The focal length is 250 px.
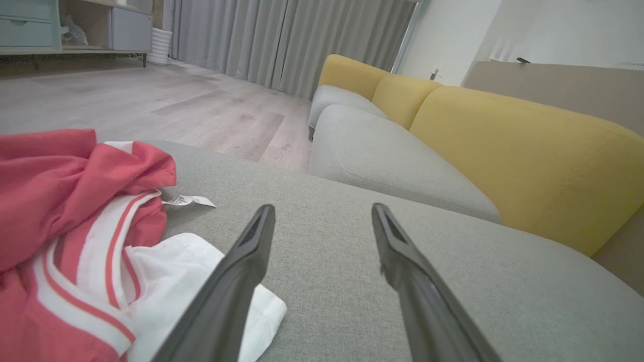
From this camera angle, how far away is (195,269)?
19.4 centimetres

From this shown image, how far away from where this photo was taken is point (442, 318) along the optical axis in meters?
0.06

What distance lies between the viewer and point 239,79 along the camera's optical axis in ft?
10.61

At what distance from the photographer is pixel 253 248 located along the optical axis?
0.267 feet

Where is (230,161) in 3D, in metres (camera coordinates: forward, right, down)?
(0.421, -0.158, -0.053)

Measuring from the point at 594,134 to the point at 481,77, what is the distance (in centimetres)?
114.0

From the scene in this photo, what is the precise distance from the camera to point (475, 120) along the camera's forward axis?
1039 millimetres

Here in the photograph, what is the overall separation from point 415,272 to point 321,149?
86.3 centimetres

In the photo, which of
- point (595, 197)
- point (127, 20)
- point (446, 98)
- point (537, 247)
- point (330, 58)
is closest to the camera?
point (537, 247)

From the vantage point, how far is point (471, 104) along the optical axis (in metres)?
1.11

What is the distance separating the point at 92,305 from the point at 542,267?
1.822 ft

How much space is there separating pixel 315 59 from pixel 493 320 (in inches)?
140.94

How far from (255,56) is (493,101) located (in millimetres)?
3071

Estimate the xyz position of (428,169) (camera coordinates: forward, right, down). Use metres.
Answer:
(0.780, 0.337, -0.071)

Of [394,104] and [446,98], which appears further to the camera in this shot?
[394,104]

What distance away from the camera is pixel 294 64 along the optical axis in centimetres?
328.3

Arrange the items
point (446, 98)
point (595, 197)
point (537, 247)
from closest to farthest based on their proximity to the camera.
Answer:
point (537, 247) → point (595, 197) → point (446, 98)

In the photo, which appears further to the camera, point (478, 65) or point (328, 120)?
point (478, 65)

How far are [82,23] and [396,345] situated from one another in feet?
9.25

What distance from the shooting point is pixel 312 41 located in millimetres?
3167

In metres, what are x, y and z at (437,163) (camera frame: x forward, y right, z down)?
(0.913, 0.428, -0.108)

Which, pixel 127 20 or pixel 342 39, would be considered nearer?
pixel 127 20

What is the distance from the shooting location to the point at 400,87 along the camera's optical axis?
1.95m
